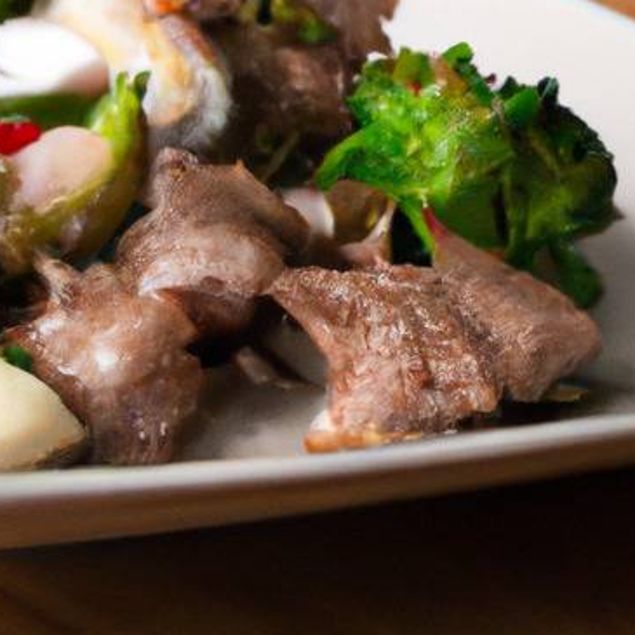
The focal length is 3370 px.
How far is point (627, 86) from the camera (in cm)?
51.2
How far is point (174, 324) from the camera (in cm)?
41.2
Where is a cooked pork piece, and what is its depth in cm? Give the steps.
Pixel: (430, 341)
Edge pixels: (319, 348), (597, 331)
Apparent size = √((597 - 319)² + (348 - 331)²) = 279 px
Real size ≈ 3.4 cm
Depth = focal length × real size / apparent size = 3370 × 3.4 / 279 = 41.1 cm
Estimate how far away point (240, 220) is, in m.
0.434
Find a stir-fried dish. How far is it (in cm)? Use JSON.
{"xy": [91, 173], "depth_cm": 44.7}
